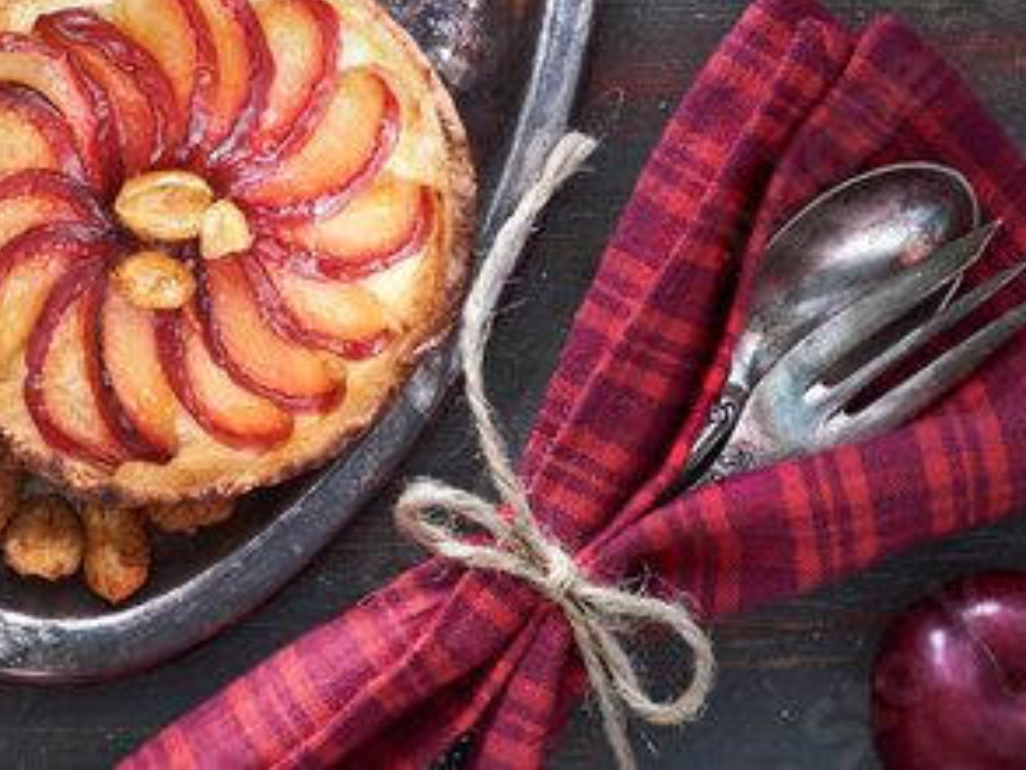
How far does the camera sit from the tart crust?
Somewhere near 0.529 metres.

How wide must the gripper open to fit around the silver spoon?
Close to 0.037 metres.

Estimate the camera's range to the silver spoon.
I'd say 0.522 metres.

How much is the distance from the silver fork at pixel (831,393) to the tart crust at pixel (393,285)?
It comes to 0.096 metres.

